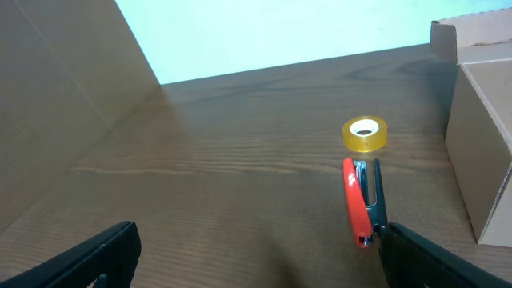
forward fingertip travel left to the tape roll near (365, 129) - 25 centimeters
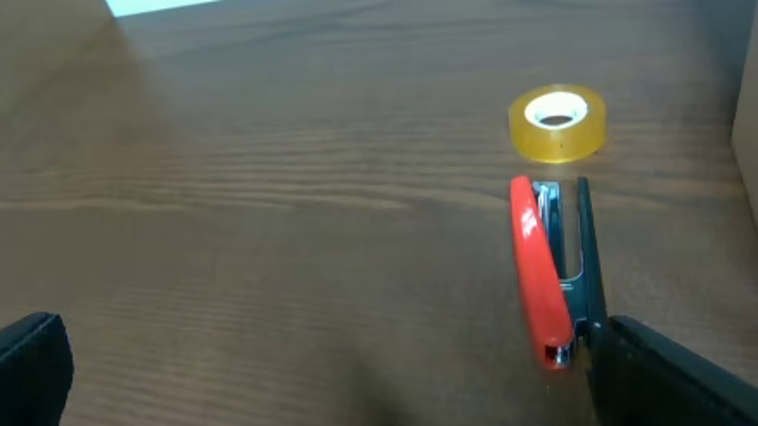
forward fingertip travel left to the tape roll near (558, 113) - 25 centimeters
